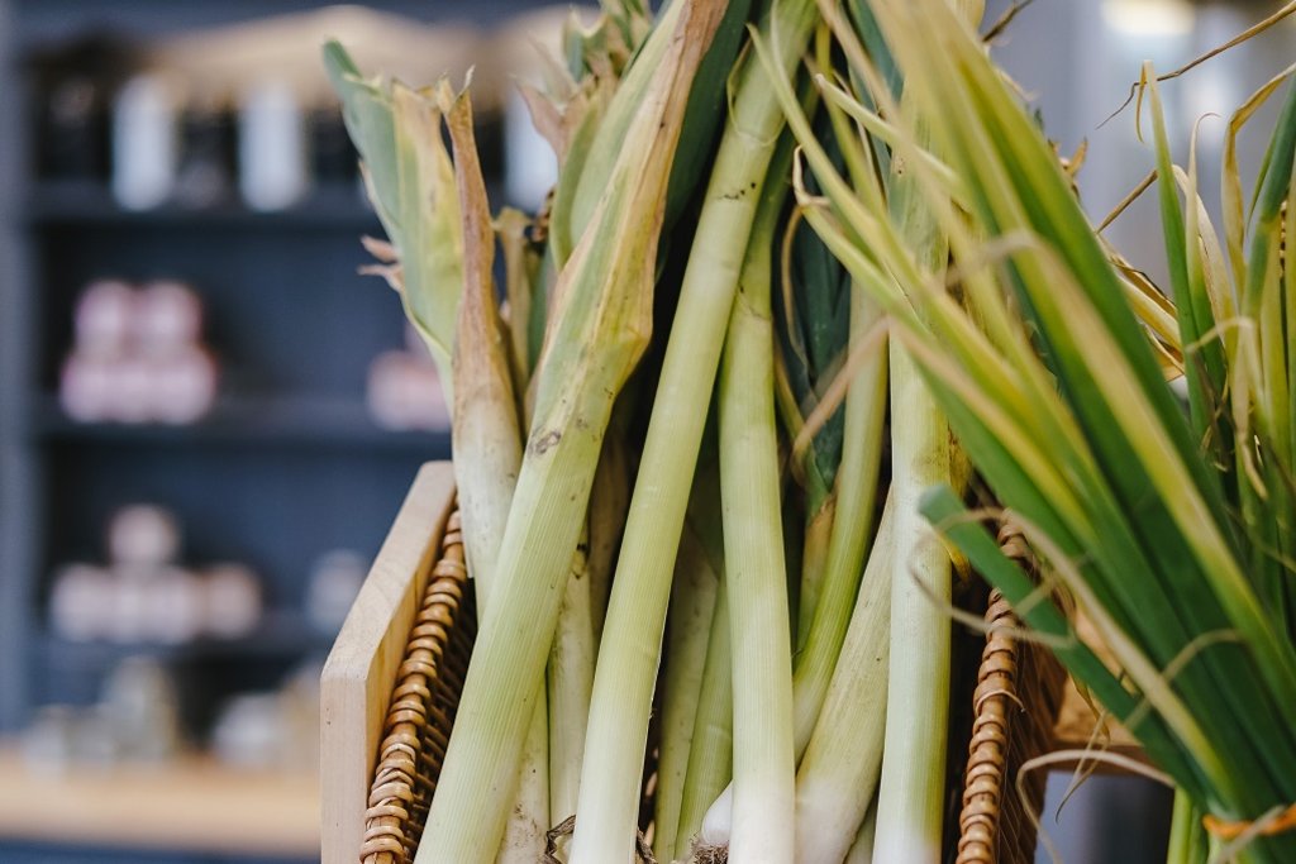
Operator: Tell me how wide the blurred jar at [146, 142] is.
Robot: 7 centimeters
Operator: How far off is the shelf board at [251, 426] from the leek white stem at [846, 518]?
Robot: 119 centimeters
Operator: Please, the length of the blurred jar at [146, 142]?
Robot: 15 centimeters
